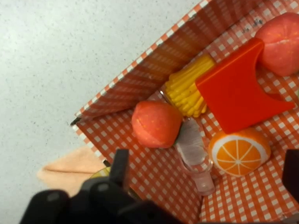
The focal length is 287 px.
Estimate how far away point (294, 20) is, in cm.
23.7
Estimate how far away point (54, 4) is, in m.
0.335
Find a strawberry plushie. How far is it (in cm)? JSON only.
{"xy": [157, 123], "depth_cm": 27.0}
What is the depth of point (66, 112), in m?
0.373
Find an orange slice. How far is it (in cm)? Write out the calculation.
Position in the image: (238, 154)
Edges: (210, 156), (270, 149)
Apparent size = √((270 − 210)² + (156 − 149)²) = 60 px
Real size ≈ 5.9 cm
Depth = focal length × real size / apparent size = 287 × 5.9 / 60 = 28.2 cm
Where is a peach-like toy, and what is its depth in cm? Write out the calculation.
Position in the image: (286, 43)
Edges: (282, 14), (294, 73)
Apparent size = √((294 − 282)² + (73 − 14)²) = 60 px
Real size ≈ 5.2 cm
Depth = focal length × real size / apparent size = 287 × 5.2 / 60 = 24.9 cm
